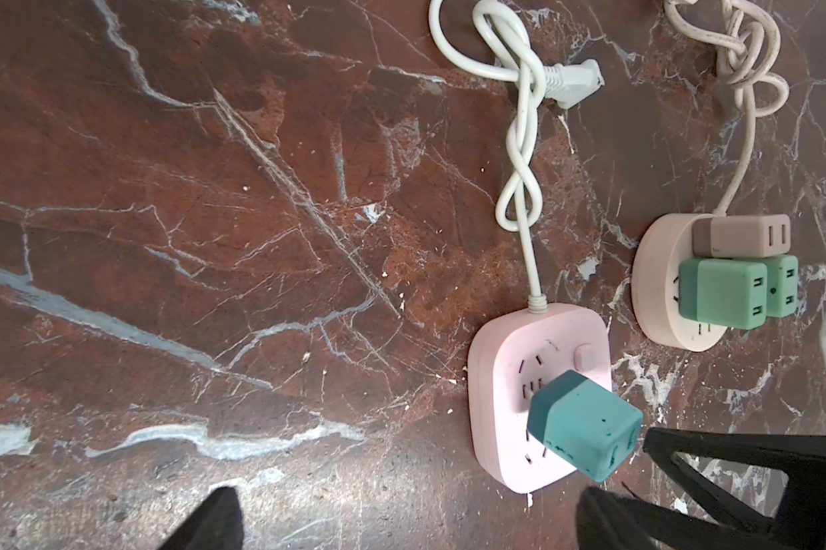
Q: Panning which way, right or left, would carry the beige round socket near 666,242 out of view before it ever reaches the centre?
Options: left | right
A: left
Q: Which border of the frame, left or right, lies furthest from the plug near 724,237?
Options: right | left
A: left
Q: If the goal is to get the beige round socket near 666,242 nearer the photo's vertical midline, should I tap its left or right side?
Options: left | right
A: right
